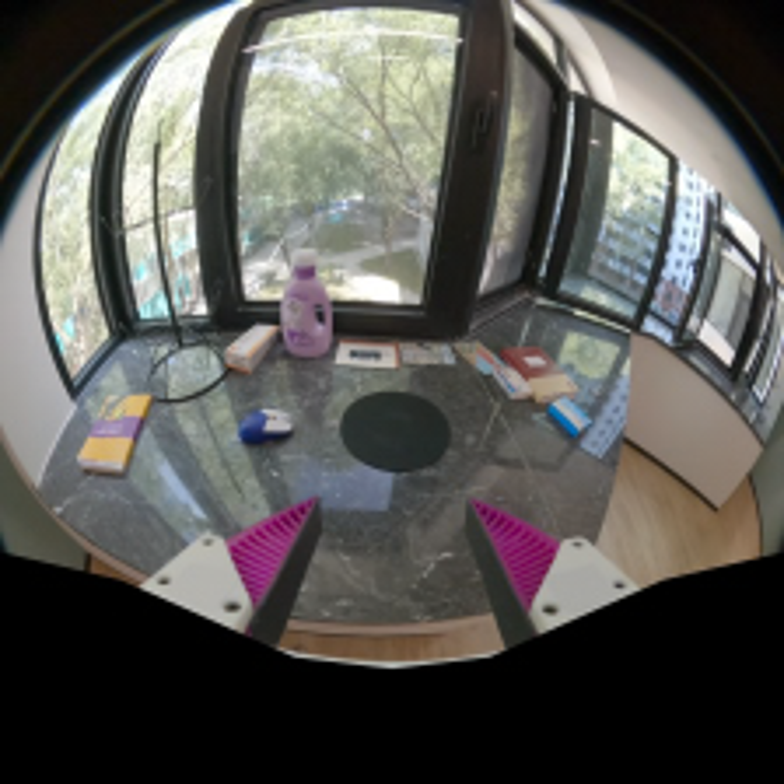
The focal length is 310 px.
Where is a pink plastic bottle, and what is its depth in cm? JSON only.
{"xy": [306, 309], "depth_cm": 68.3}
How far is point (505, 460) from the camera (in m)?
0.568
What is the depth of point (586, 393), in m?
0.770
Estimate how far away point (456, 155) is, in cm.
51.8
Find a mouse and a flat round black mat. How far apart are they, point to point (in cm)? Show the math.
Mouse: at (267, 428), depth: about 53.2 cm
Flat round black mat: at (397, 428), depth: about 60.7 cm
Offset across the image: about 24.0 cm
Depth offset = 60.7 - 53.2 = 7.5 cm
Distance = sqrt(offset across the image^2 + depth offset^2) = sqrt(24.0^2 + 7.5^2) = 25.1 cm
